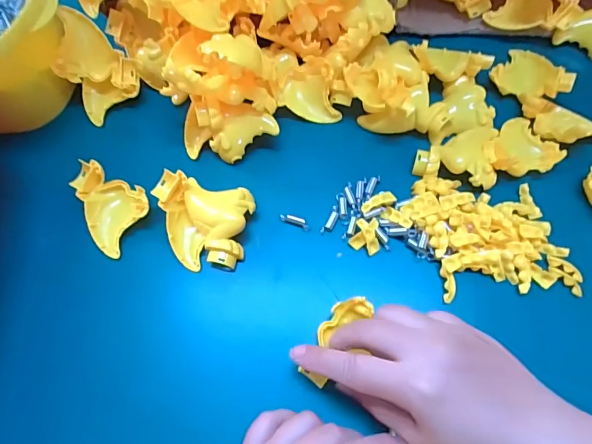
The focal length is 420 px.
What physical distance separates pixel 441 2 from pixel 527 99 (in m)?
0.14

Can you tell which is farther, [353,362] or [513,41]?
[513,41]

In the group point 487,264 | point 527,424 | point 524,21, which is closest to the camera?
point 527,424

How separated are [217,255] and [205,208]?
0.131 feet

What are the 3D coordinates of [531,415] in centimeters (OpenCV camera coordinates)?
(13.0, 10.6, 23.2)

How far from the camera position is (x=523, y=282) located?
0.33 m

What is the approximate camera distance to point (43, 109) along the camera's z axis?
37.9 cm

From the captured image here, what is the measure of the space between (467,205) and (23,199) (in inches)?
15.03

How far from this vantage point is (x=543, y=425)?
0.23 meters

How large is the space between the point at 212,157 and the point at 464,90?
0.775ft

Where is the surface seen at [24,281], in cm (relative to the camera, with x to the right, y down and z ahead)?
(-23.1, 5.0, 35.9)

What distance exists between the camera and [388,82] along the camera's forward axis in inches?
14.14

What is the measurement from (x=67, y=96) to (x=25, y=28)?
80 millimetres

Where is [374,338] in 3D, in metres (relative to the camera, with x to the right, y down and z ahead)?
(0.049, 0.073, 0.265)

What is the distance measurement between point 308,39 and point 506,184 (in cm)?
21.6

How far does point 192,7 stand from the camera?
358 mm

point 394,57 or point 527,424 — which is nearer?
point 527,424

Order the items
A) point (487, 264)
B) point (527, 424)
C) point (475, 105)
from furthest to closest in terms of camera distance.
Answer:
1. point (475, 105)
2. point (487, 264)
3. point (527, 424)

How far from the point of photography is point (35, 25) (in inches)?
12.97

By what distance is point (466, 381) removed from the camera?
230 mm

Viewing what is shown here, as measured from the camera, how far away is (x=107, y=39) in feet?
1.25

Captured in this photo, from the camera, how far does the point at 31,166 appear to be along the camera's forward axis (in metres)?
0.38

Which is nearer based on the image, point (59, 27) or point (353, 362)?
point (353, 362)
